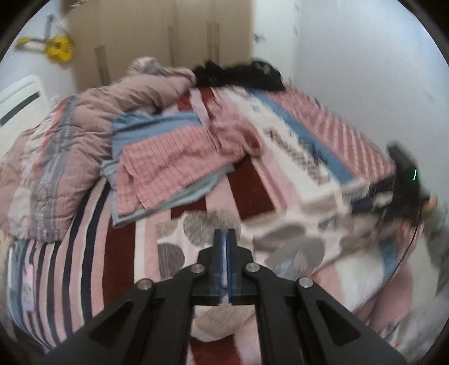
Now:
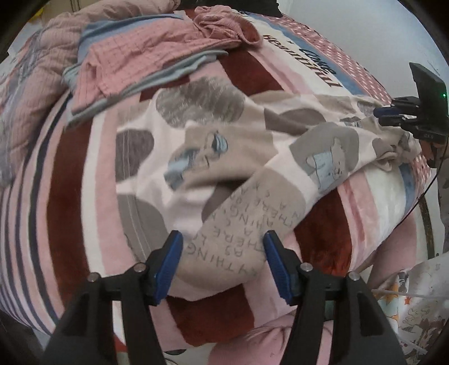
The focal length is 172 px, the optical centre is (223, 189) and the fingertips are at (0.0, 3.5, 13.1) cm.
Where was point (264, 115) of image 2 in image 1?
[253, 241]
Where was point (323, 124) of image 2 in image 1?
[293, 240]
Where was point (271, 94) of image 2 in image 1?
[261, 217]
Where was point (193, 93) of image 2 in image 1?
[208, 219]
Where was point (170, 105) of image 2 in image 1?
[193, 228]
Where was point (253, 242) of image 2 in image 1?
[237, 315]
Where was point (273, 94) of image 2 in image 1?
[263, 217]
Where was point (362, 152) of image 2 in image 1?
[328, 251]
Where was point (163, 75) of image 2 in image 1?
[186, 194]
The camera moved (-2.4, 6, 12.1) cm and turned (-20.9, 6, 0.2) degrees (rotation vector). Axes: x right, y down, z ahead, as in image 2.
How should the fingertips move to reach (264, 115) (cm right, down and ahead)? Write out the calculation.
Same point in image 1: (253, 241)
Lens distortion: too large to triangulate
Estimated depth: about 16.0 cm
Right of the camera: about 4.2 cm
Down from the camera: about -7.5 cm
Offset = (right, down, depth) - fingertips = (4.2, -7.5, 16.0) - (0.0, 3.5, 13.1) = (4.2, -11.0, 2.9) cm
Would closing now pinch that exact spot? no
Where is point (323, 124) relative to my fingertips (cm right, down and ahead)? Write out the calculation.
Same point in image 1: (293, 240)
Lens distortion: too large to triangulate
Estimated depth: about 15.2 cm
Right of the camera: about 10.7 cm
Down from the camera: about -6.9 cm
Offset = (right, down, depth) - fingertips = (10.7, -6.9, 15.2) - (0.0, 3.5, 13.1) = (10.7, -10.4, 2.1) cm
Would closing now pinch that exact spot? no
